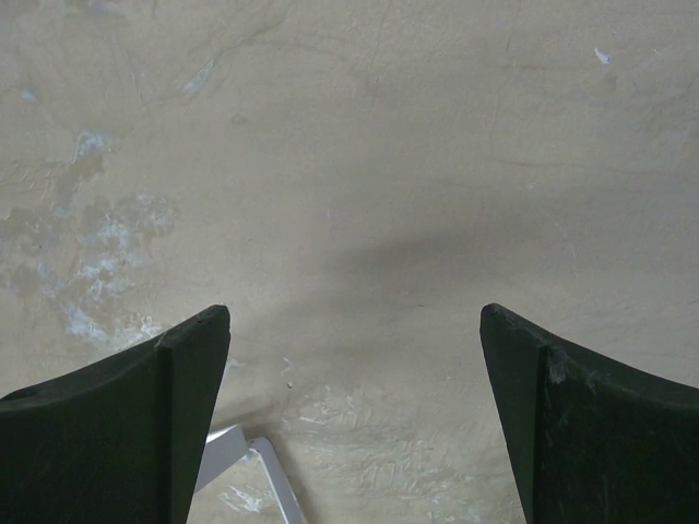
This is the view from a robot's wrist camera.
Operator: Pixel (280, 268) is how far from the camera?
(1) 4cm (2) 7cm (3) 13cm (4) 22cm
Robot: (4) 22cm
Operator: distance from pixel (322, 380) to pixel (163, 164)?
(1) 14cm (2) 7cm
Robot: (1) 14cm
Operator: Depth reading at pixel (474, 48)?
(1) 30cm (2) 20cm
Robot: (2) 20cm
